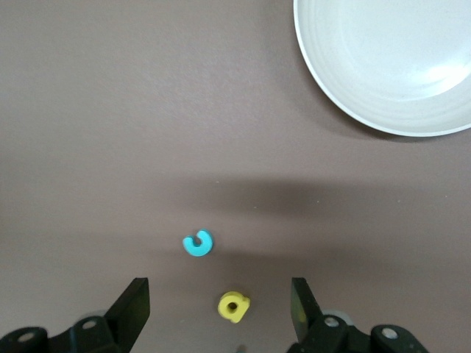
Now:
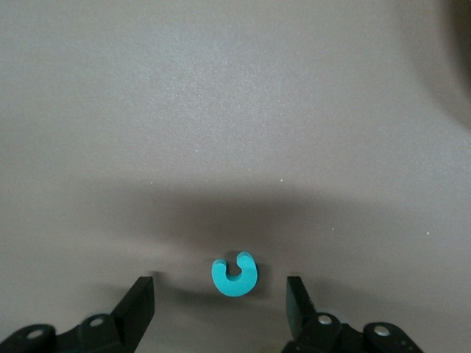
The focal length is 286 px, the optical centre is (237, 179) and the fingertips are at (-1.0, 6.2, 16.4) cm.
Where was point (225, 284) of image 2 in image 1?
[192, 249]
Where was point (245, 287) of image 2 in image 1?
[205, 250]
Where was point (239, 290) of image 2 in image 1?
[202, 252]
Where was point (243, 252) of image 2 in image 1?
[202, 229]
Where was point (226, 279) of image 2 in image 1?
[193, 246]
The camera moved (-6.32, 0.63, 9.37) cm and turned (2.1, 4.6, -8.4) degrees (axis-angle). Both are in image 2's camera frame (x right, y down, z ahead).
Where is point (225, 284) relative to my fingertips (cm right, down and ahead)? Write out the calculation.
Match in image 1: (192, 249)
Lens distortion: small
Corrected for the turn = (192, 249) rotated by (-2.1, -4.6, 8.4) degrees = (157, 252)
Shift in x = 157 − 225 = -68 px
Pixels from centre = 157 − 237 = -80 px
Depth = (focal length × move right − pixels from centre × move ahead) ÷ shift = (286 × (-6.32) − (-80) × 9.37) ÷ (-68) = (-1807.52 − (-749.6)) ÷ (-68) = -1057.92 ÷ (-68) = 15.6 cm
Right of the camera = (x − centre x) × depth ÷ focal length = (225 − 237) × 15.6 ÷ 286 = -0.7 cm
Down from the camera = (y − centre y) × depth ÷ focal length = (284 − 179) × 15.6 ÷ 286 = 5.7 cm
Offset = (right, down, depth) − fingertips = (-0.7, 5.7, 15.6) − (-1.0, 6.2, 16.4) = (0.3, -0.5, -0.8) cm
Between the fingers? yes
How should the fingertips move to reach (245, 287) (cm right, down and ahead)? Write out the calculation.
Match in image 1: (205, 250)
Lens distortion: small
Corrected for the turn = (205, 250) rotated by (-2.1, -4.6, 8.4) degrees = (170, 255)
Shift in x = 170 − 245 = -75 px
Pixels from centre = 170 − 237 = -67 px
Depth = (focal length × move right − pixels from centre × move ahead) ÷ shift = (286 × (-6.32) − (-67) × 9.37) ÷ (-75) = (-1807.52 − (-627.79)) ÷ (-75) = -1179.73 ÷ (-75) = 15.7 cm
Right of the camera = (x − centre x) × depth ÷ focal length = (245 − 237) × 15.7 ÷ 286 = 0.4 cm
Down from the camera = (y − centre y) × depth ÷ focal length = (287 − 179) × 15.7 ÷ 286 = 5.9 cm
Offset = (right, down, depth) − fingertips = (0.4, 5.9, 15.7) − (-1.0, 6.2, 16.4) = (1.4, -0.3, -0.7) cm
Between the fingers? yes
